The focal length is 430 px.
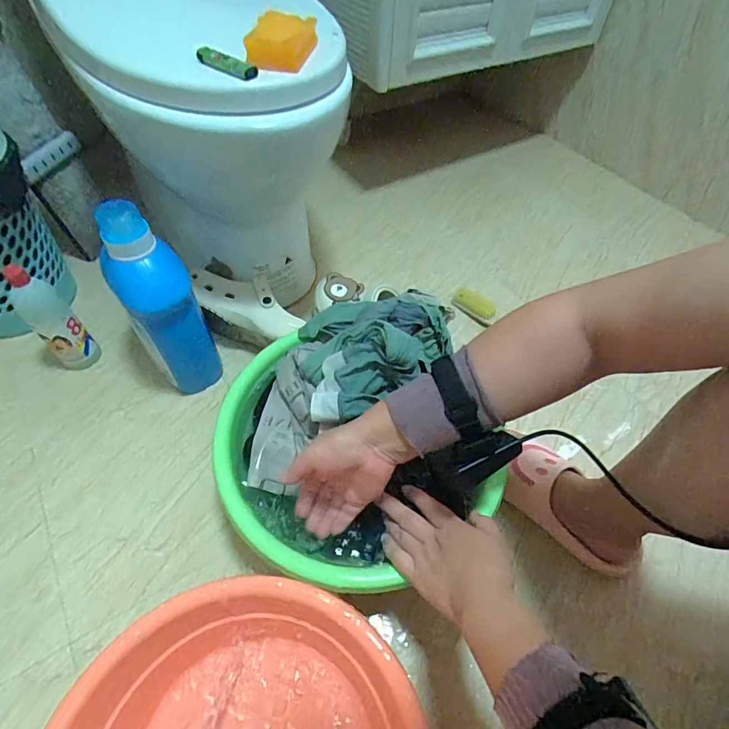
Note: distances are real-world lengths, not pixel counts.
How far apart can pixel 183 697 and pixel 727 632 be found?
0.660 m

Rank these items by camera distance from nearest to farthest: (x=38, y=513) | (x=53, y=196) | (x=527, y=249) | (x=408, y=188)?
(x=38, y=513), (x=53, y=196), (x=527, y=249), (x=408, y=188)

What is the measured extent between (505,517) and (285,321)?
457 millimetres

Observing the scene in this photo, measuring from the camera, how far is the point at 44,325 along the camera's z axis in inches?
25.99

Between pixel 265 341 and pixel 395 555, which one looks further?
pixel 265 341

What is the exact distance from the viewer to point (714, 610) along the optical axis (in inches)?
21.62

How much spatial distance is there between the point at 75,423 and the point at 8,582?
0.227 metres

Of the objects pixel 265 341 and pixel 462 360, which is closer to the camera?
pixel 462 360

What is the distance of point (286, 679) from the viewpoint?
496mm

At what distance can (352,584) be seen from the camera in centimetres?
44.4

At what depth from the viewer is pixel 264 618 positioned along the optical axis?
1.559ft

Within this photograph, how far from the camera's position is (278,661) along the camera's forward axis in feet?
1.652

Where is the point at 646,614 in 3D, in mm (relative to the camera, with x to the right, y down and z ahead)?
(373, 331, 564)

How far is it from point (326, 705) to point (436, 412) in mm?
372

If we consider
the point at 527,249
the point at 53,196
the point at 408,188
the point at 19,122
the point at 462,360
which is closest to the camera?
the point at 462,360

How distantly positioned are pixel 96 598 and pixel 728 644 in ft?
2.589

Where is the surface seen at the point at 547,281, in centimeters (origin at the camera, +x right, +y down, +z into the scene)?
(39.7, -17.9, 92.6)

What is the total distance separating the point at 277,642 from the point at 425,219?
94.1cm

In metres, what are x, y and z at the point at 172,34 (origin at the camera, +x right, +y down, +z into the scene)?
(-0.330, -0.567, 0.733)

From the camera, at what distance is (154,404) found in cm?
69.5

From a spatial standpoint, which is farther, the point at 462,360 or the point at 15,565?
the point at 15,565

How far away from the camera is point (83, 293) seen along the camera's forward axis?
88.5cm

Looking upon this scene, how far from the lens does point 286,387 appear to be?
549mm
